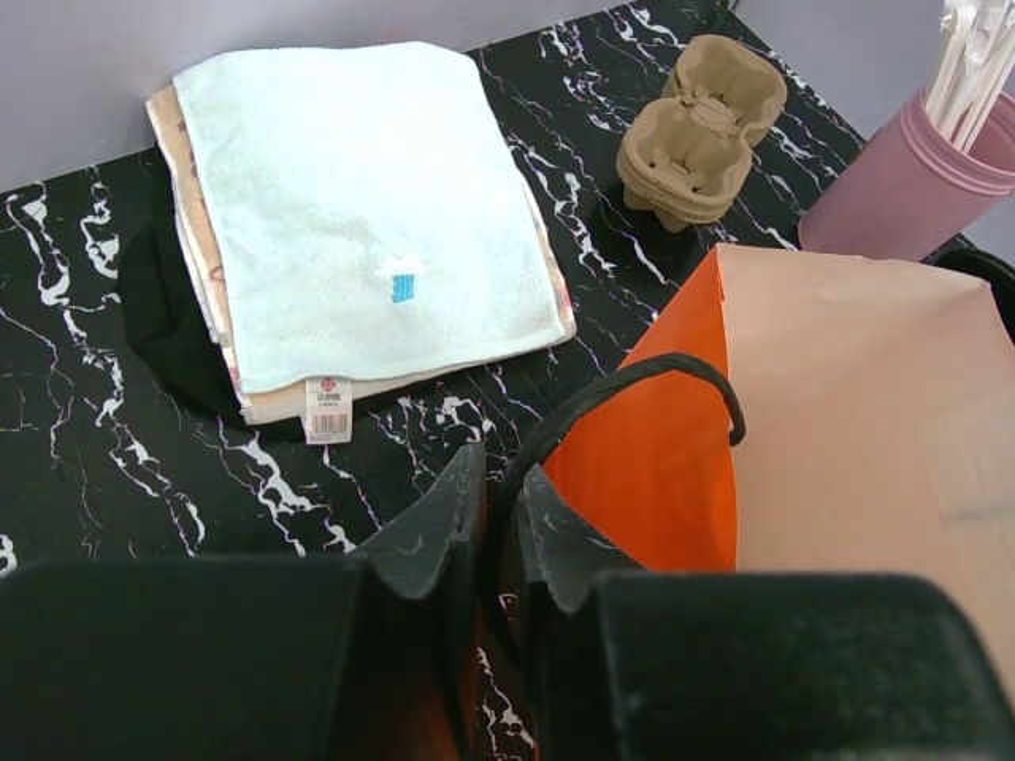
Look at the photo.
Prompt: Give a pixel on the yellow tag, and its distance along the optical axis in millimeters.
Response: I'd need a view that shows the yellow tag, and this one doesn't.

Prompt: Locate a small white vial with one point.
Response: I can't tell, because I don't see any small white vial.

